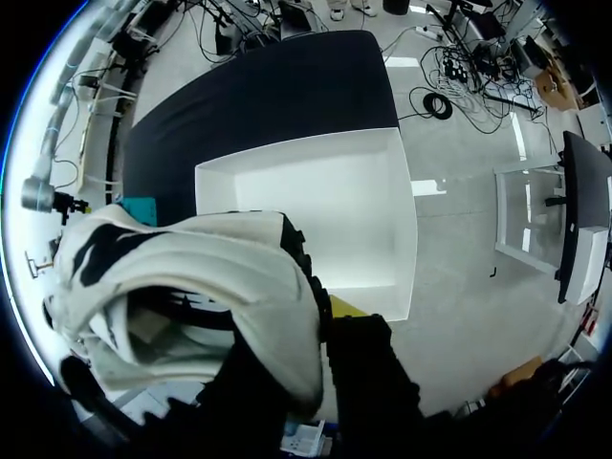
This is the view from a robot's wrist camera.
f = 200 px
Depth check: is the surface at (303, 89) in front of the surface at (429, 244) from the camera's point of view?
Yes.
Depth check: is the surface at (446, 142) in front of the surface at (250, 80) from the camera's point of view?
No.
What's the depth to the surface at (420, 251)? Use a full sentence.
Relative to the camera, the surface at (420, 251) sits at a depth of 109.6 cm.
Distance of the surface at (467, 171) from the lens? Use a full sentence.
In camera coordinates, the surface at (467, 171) has a depth of 95.1 cm.
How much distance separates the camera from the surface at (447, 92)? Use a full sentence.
Along the camera's viewing axis, the surface at (447, 92) is 88.8 cm out.
